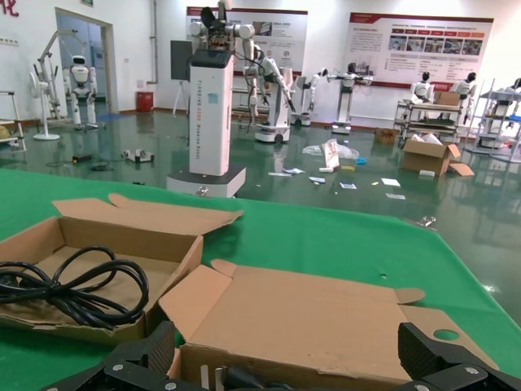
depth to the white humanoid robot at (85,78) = 5569 mm
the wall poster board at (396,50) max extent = 2652 mm
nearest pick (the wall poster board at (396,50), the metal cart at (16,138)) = The metal cart
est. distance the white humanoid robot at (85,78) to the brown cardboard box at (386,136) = 5789 mm
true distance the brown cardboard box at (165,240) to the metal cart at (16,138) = 4833 mm
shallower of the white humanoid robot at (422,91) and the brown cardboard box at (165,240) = The brown cardboard box
